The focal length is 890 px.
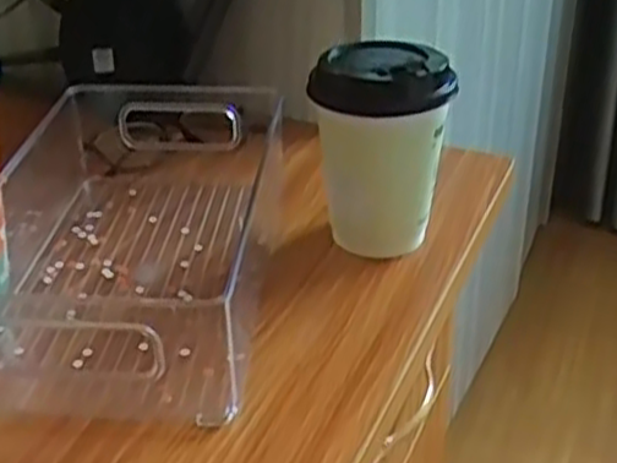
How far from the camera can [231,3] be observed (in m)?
0.700

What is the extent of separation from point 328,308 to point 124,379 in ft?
0.433

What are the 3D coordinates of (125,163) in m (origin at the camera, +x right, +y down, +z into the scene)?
(-0.136, -0.051, 0.663)

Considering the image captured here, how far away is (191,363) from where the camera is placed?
1.532ft

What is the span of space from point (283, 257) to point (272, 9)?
0.780 ft

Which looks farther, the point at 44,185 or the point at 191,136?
the point at 191,136

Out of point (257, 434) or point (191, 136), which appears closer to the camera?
point (257, 434)

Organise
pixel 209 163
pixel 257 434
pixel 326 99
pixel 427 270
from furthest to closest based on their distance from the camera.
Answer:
pixel 209 163 > pixel 427 270 > pixel 326 99 > pixel 257 434

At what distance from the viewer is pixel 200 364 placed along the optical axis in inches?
18.24

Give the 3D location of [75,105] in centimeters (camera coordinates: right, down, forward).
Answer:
(-16.6, -8.9, 63.4)

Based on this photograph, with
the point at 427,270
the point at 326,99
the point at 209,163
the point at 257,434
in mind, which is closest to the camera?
the point at 257,434

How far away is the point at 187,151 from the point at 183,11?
12.9 cm

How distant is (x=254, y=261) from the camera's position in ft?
1.785

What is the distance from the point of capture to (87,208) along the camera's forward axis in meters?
0.616

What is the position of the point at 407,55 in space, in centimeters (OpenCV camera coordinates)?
(6.0, -10.6, 54.0)

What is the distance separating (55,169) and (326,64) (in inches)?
8.33

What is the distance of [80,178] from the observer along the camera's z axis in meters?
0.639

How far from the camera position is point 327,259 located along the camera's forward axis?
0.579 metres

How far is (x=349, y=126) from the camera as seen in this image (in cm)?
50.5

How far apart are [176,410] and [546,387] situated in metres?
1.096

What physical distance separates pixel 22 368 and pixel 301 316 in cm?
15.6

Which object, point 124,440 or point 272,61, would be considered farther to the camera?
point 272,61

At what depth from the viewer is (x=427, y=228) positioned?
585 mm
